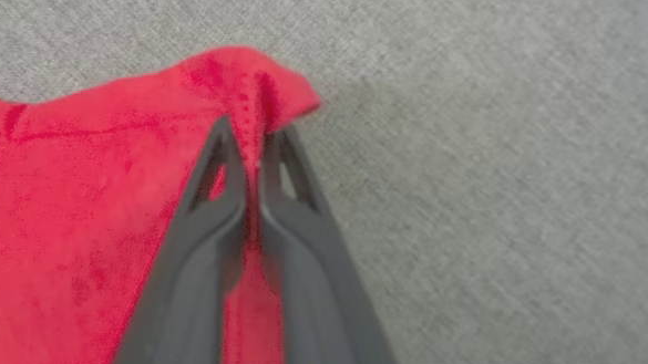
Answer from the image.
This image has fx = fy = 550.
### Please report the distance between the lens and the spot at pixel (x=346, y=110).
The spot at pixel (x=346, y=110) appears at a camera distance of 0.163 meters.

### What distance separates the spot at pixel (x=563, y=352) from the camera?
The range from the camera to the spot at pixel (x=563, y=352) is 0.178 meters.

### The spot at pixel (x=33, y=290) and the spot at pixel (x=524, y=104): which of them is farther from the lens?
Of the spot at pixel (x=33, y=290) and the spot at pixel (x=524, y=104), the more distant from the viewpoint is the spot at pixel (x=524, y=104).

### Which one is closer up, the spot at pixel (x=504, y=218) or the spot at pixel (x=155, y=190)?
When the spot at pixel (x=504, y=218) and the spot at pixel (x=155, y=190) are compared by distance to the camera, the closer is the spot at pixel (x=155, y=190).

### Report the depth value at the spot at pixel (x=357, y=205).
The spot at pixel (x=357, y=205) lies at roughly 0.164 meters from the camera.

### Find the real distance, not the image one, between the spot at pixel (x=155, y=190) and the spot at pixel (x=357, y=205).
From the spot at pixel (x=155, y=190) to the spot at pixel (x=357, y=205) it is 0.058 meters.

